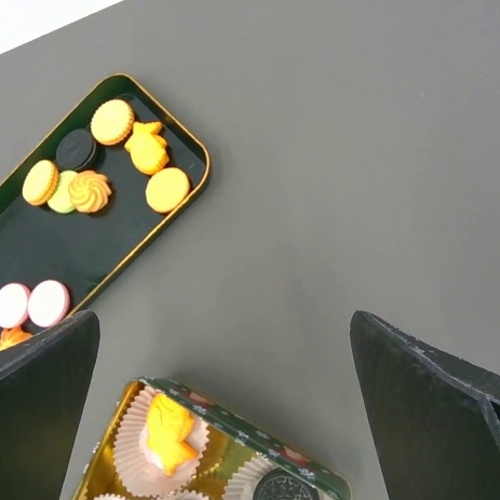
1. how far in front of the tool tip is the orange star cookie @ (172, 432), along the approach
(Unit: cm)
3 cm
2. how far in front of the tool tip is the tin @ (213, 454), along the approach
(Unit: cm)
1 cm
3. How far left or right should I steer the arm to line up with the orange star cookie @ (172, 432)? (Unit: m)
Left by 0.04 m
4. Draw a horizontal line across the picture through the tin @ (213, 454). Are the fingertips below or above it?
Above
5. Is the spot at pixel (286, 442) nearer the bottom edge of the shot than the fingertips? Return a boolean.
True
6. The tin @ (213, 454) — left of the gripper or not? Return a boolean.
True
